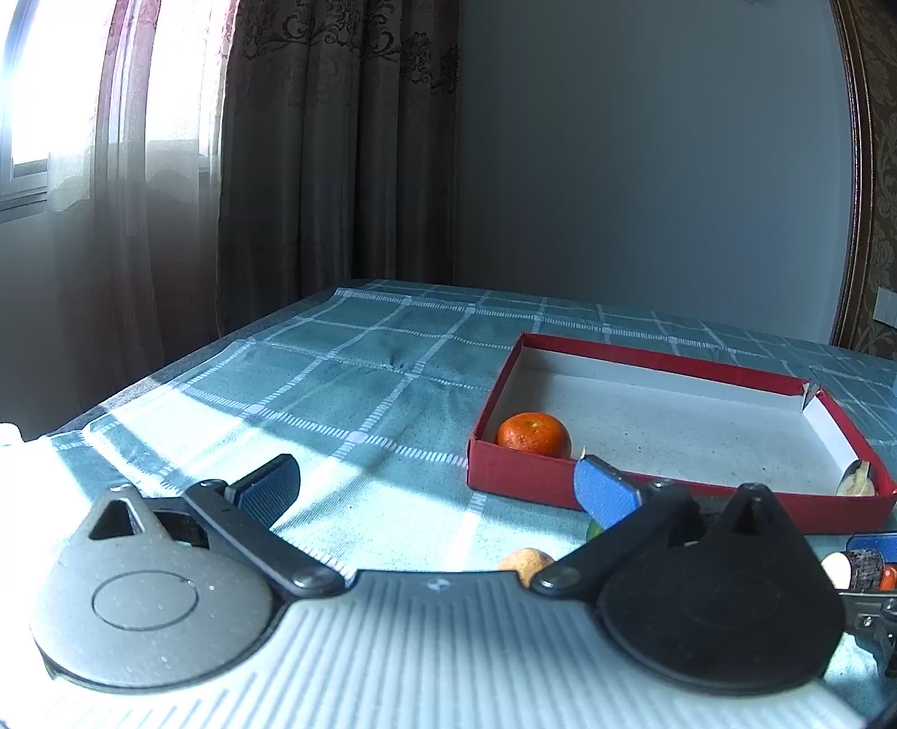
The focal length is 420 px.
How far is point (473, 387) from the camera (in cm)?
35.0
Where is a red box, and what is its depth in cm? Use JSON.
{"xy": [755, 414], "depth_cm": 30.3}
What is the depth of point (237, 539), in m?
0.070
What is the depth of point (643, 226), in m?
1.061
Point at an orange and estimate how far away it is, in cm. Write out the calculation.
Position in the image: (540, 434)
Endpoints: (499, 426), (569, 438)
Apparent span = √((569 - 499)² + (438 - 426)²) = 71 px
Actual span ≈ 4.2 cm
Distance from the camera = focal length · actual span / apparent span = 420 · 4.2 / 71 = 24.8 cm
